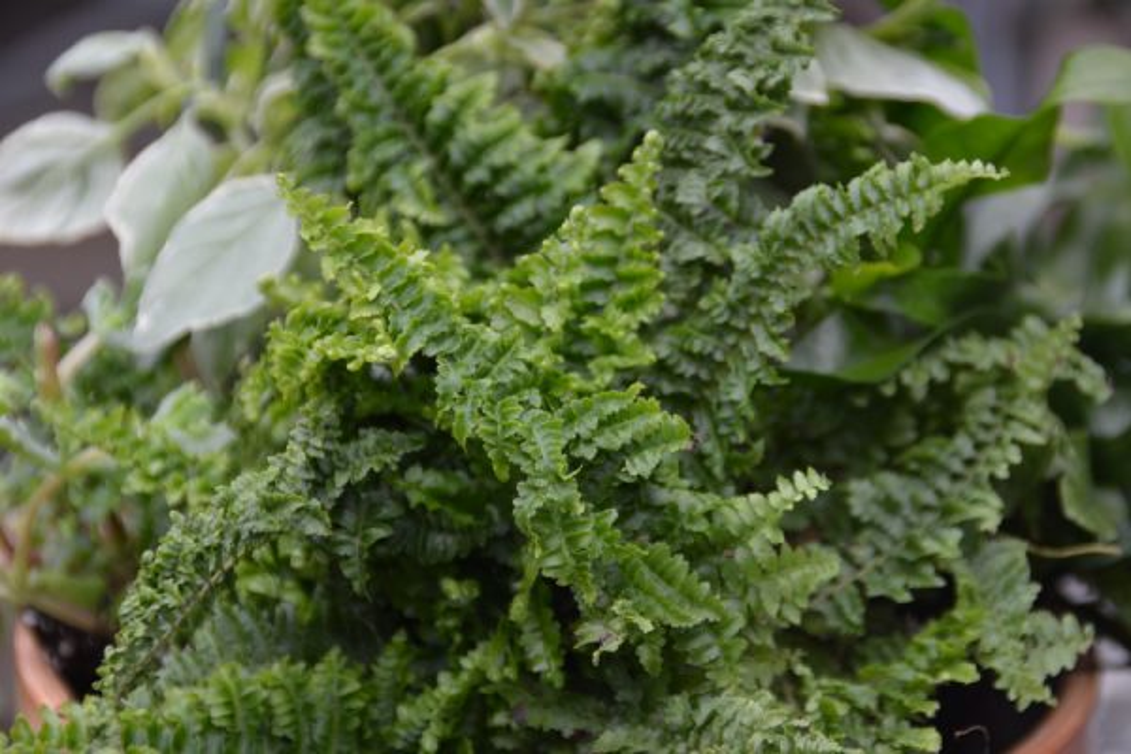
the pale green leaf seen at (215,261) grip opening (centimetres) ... 3.9
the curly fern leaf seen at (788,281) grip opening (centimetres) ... 2.6
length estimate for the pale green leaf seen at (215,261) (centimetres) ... 7.0
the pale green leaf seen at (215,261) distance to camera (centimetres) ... 65.0
